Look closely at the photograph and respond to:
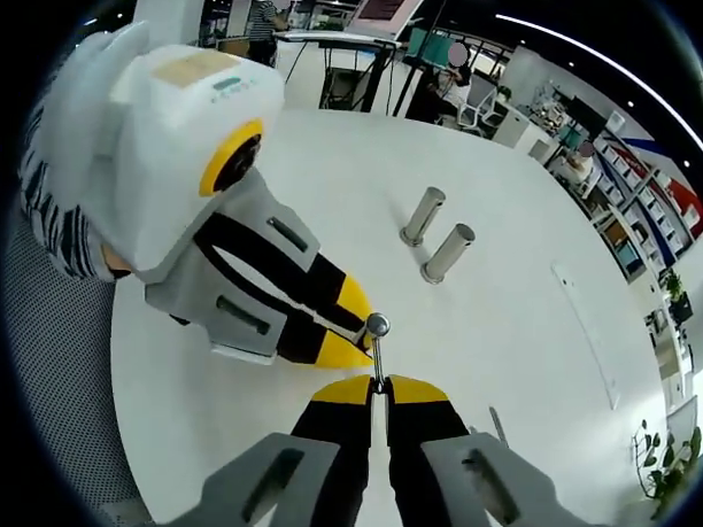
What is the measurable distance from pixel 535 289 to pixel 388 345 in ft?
0.77

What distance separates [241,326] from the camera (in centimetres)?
9.5

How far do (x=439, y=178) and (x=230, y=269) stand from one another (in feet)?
1.14

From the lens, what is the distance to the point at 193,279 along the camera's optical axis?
8.5cm

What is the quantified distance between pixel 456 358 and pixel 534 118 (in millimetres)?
4682

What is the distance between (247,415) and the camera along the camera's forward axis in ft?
0.43

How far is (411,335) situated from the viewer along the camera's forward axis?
19.1 centimetres

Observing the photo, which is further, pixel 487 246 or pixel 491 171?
pixel 491 171

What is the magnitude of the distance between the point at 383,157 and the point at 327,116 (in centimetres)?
16.7

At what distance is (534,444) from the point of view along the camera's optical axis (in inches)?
5.37

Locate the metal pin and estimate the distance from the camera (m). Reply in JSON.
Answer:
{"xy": [376, 327], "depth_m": 0.121}

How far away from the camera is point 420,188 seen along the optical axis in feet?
1.05

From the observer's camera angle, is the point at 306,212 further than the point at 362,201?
No

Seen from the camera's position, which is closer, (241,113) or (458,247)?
(241,113)

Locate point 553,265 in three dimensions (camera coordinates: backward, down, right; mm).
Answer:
(-306, 2, 337)

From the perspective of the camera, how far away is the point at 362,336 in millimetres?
132

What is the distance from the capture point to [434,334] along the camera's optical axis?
0.640ft

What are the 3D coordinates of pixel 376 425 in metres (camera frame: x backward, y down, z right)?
(-0.143, 0.114, 0.016)

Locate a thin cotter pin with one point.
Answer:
(376, 359)
